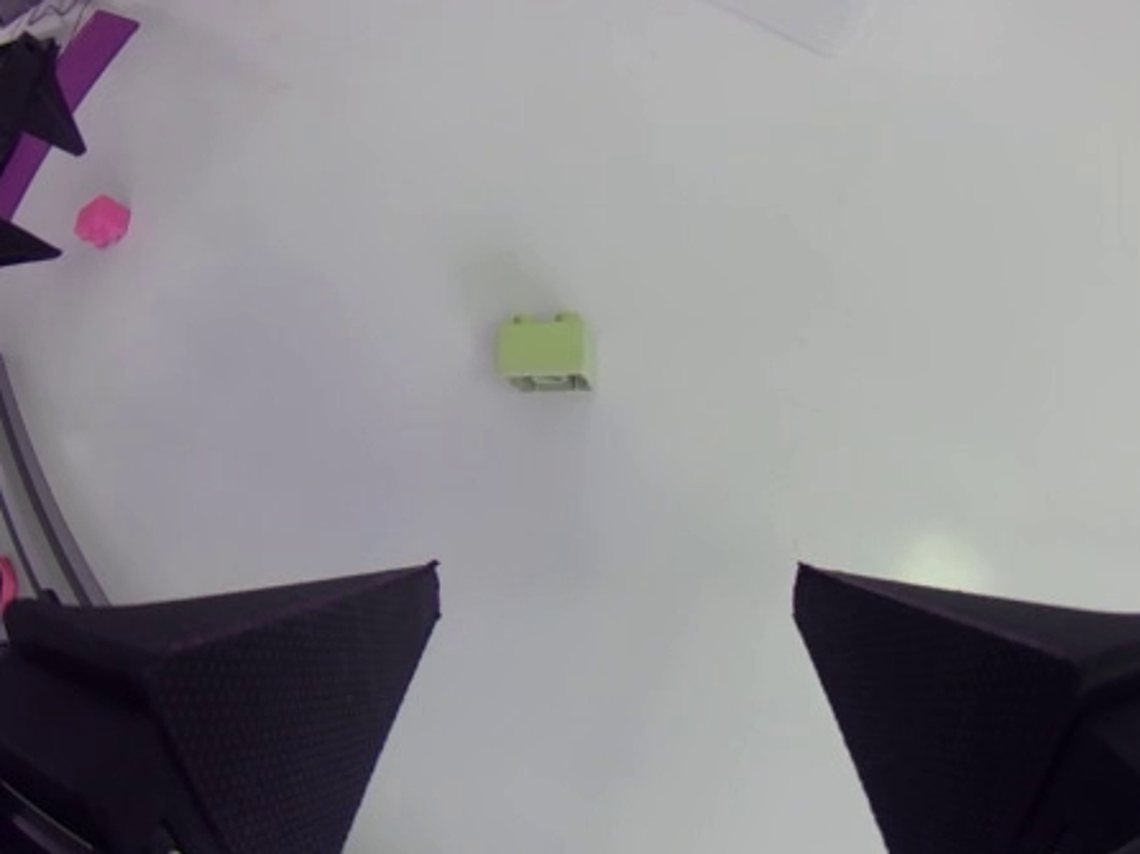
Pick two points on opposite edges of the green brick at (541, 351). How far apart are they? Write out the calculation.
True span ~ 3.3 cm
Endpoints: (494, 351), (589, 351)
Apparent span = 589 - 494 = 95 px
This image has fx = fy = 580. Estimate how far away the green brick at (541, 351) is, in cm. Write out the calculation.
Distance from the camera = focal length * true span / apparent span = 580 * 3.3 / 95 = 20.1 cm
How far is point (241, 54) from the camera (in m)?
0.282
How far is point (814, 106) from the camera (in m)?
0.238
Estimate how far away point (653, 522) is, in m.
0.220
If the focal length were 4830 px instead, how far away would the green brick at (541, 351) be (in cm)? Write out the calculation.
Distance from the camera = focal length * true span / apparent span = 4830 * 3.3 / 95 = 167.8 cm
